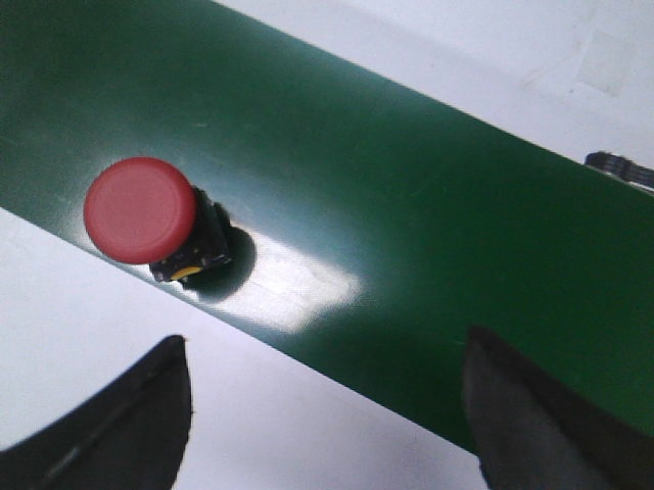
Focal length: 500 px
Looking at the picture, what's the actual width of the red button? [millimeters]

39 millimetres.

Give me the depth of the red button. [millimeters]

180 millimetres.

